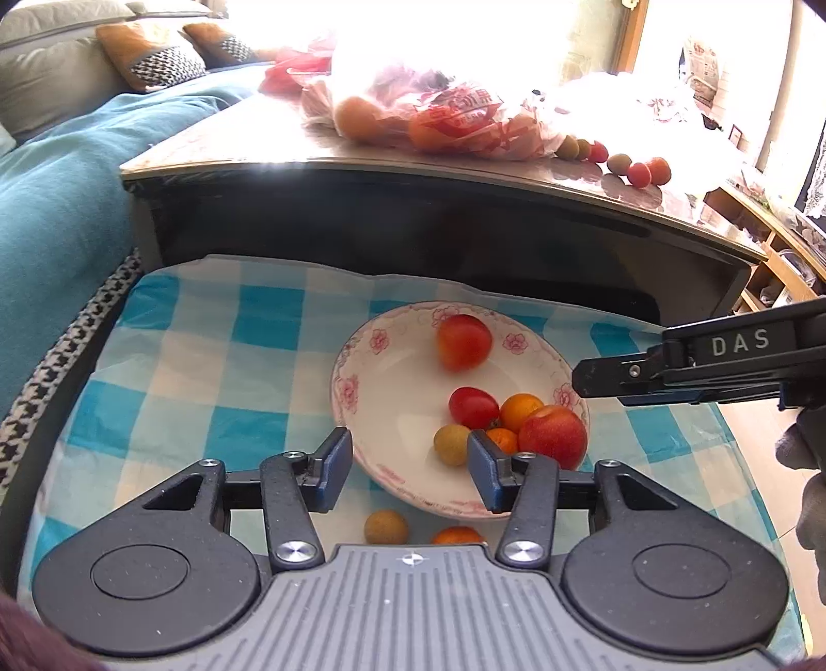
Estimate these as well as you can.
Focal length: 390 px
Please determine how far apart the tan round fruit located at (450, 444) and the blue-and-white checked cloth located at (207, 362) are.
19.2 cm
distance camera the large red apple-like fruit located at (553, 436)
20.9 cm
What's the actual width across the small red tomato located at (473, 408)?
3.5 cm
